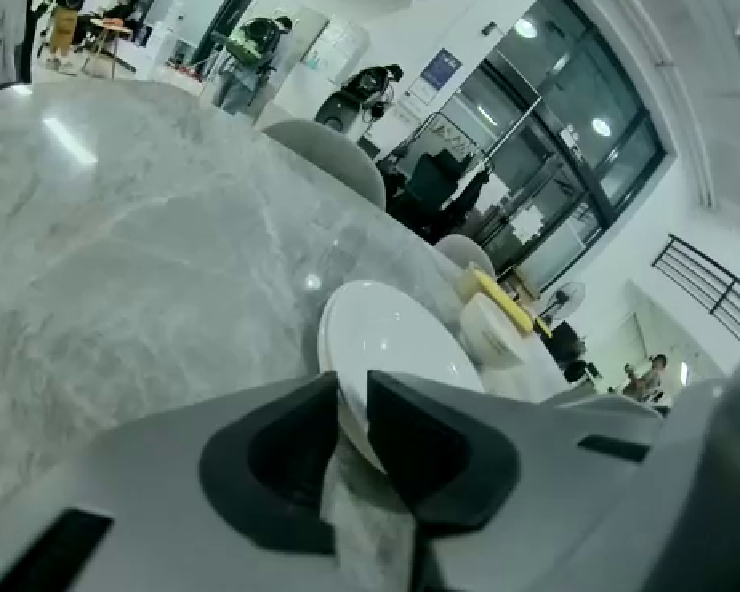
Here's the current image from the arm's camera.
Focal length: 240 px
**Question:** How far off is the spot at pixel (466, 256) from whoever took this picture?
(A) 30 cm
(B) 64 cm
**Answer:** B

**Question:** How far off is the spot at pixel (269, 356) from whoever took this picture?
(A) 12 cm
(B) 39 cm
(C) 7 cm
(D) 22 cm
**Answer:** A

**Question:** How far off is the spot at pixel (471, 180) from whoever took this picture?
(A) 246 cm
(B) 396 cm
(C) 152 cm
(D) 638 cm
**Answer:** A

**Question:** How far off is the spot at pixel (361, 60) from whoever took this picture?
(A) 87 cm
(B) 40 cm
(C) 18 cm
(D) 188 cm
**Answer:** D

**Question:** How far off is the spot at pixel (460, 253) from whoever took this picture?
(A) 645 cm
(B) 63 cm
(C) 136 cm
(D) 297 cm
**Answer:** B

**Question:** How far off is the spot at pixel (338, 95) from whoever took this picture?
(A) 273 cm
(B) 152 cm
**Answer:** B

